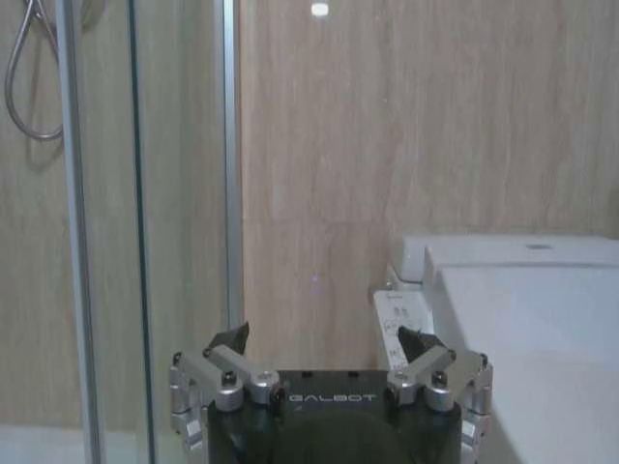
Prompt: Please verify whether the lens is less than 300 millimeters from point [290, 225].
Response: No

Prompt: Along the viewing direction, how far away is point [294, 240]? Tell me briefly.
Response: That's 792 millimeters.

Prompt: Give the 3D distance separating point [379, 246] and point [290, 225]. Tell me briefly.
Response: My estimate is 227 millimeters.

